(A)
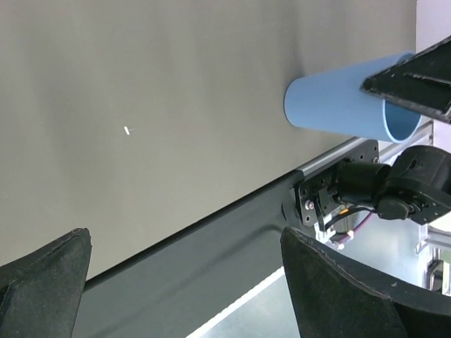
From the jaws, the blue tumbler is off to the right as seen in the photo.
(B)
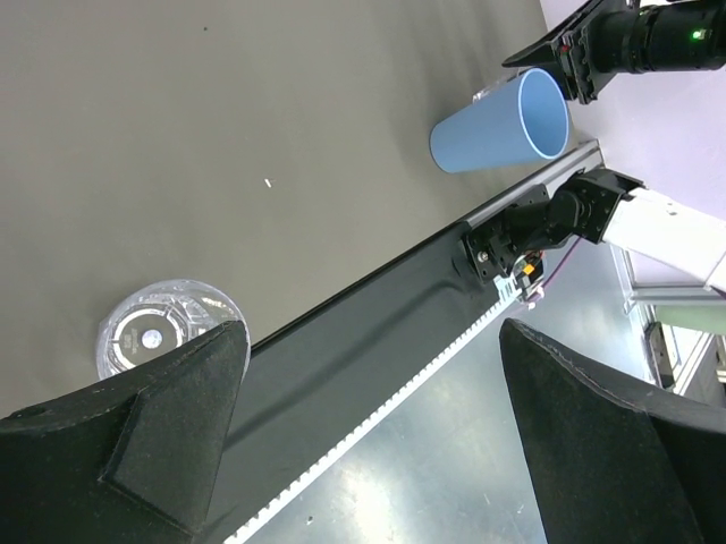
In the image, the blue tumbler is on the right.
